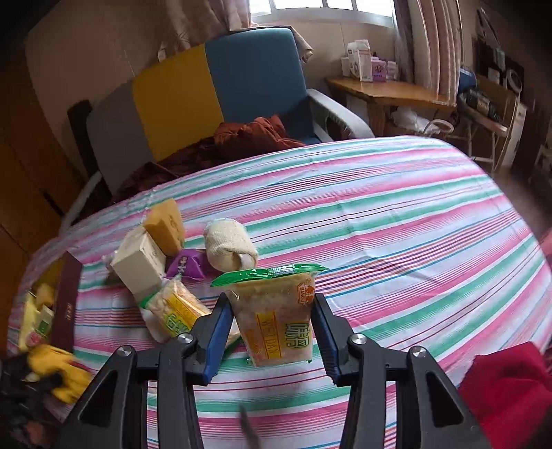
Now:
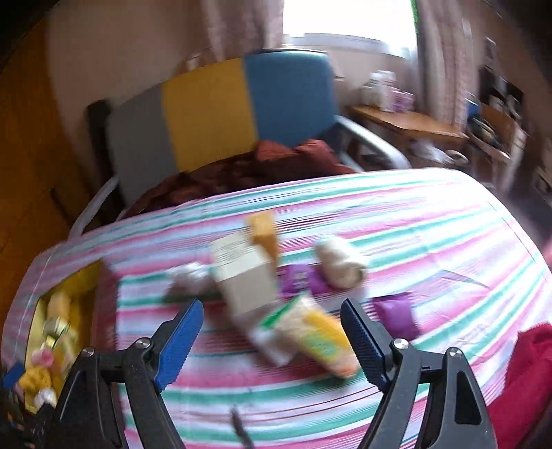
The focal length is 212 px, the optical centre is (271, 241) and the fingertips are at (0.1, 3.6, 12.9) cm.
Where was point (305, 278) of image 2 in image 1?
[185, 263]
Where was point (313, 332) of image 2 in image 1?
[173, 314]
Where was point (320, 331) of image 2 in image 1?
[178, 314]
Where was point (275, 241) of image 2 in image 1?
[167, 229]
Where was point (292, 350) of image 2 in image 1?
[162, 329]
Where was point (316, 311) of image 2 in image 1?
[179, 294]
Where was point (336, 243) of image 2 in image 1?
[218, 227]
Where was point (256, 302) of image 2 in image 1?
[143, 284]
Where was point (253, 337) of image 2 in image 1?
[142, 315]
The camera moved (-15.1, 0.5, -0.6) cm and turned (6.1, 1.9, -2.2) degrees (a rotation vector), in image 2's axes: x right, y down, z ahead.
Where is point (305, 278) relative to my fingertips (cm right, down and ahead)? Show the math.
Match in image 1: (185, 263)
Lens distortion: small
Corrected for the turn = (185, 263) rotated by (-6.1, -1.9, 2.2) degrees = (174, 283)
Parallax in x = 174 - 305 = -131 px
Pixels from centre = 174 - 271 = -97 px
Depth = (focal length × move right - pixels from centre × move ahead) / parallax = (212 × (-15.1) - (-97) × (-0.6)) / (-131) = (-3201.2 - 58.2) / (-131) = -3259.4 / (-131) = 24.9 cm
Right of the camera ≈ 4.1 cm
Down from the camera ≈ 4.5 cm
Offset = (right, down, depth) - fingertips = (4.1, 4.5, 24.9) - (0.1, 3.6, 12.9) = (4.0, 0.9, 12.0) cm
Is that point where the fingertips would close? no
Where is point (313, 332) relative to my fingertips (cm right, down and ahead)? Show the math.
Match in image 1: (173, 314)
Lens distortion: too large to triangulate
Depth ≈ 18.3 cm
Right of the camera ≈ 3.9 cm
Down from the camera ≈ 8.5 cm
Offset = (right, down, depth) - fingertips = (3.9, 8.5, 18.3) - (0.1, 3.6, 12.9) = (3.8, 4.9, 5.4) cm
Is that point where the fingertips would close? no
